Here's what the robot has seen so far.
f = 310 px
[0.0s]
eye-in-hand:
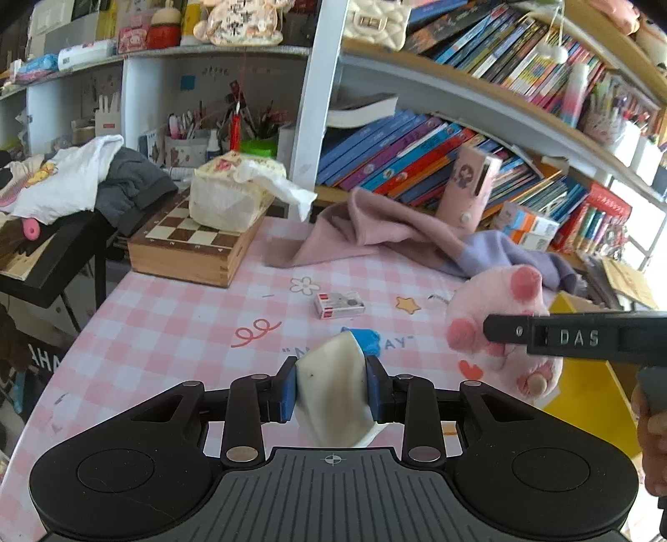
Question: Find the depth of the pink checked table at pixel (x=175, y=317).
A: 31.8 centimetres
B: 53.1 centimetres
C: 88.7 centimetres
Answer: A

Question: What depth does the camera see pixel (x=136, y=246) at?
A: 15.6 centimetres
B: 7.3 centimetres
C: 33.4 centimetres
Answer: C

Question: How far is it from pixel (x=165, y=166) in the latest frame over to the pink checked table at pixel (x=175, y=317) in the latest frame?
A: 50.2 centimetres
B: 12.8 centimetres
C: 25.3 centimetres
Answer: A

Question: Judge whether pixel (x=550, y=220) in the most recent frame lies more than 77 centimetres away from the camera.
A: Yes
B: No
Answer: B

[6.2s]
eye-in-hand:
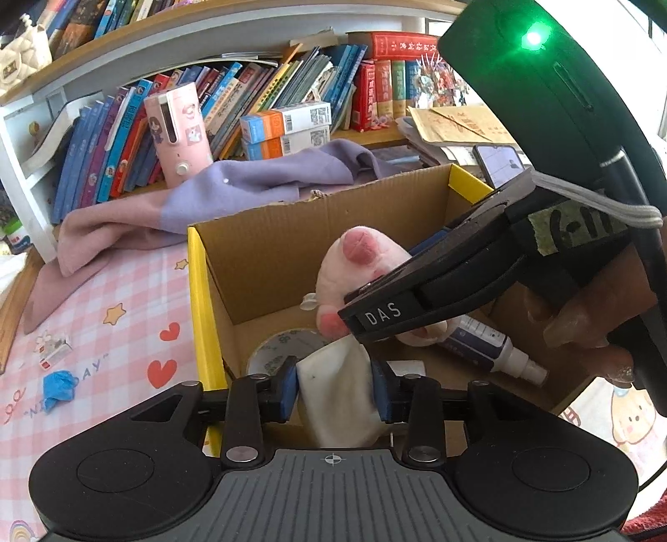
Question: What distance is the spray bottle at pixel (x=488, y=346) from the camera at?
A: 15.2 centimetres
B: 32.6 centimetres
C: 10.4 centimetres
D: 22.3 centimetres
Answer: D

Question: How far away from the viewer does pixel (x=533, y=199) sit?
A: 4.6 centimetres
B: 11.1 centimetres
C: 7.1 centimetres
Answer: C

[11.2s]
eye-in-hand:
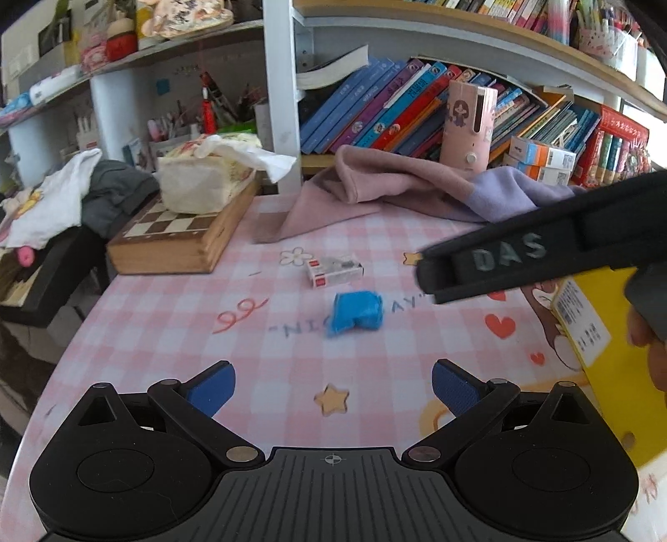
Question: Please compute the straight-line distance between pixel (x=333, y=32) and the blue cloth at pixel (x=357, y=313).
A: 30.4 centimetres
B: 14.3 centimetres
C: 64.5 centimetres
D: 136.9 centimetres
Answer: C

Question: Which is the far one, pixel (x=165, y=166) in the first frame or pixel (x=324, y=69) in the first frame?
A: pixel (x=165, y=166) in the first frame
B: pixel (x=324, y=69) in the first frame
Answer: A

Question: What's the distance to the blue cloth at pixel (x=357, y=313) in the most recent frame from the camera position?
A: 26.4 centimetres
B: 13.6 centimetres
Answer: A

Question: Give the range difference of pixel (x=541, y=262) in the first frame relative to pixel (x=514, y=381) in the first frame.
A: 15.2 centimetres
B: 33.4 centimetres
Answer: B

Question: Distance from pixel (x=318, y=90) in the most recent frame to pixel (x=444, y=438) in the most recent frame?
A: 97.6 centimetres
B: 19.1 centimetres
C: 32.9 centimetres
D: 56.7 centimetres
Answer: D

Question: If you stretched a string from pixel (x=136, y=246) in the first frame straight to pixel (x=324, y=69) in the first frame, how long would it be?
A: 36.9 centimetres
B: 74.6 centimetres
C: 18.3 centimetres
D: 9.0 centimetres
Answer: A

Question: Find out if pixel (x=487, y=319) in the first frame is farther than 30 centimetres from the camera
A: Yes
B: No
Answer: B

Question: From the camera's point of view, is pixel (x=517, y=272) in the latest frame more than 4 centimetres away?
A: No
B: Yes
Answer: B

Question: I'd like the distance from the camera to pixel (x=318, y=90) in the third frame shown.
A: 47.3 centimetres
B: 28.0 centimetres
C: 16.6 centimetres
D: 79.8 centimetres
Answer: A

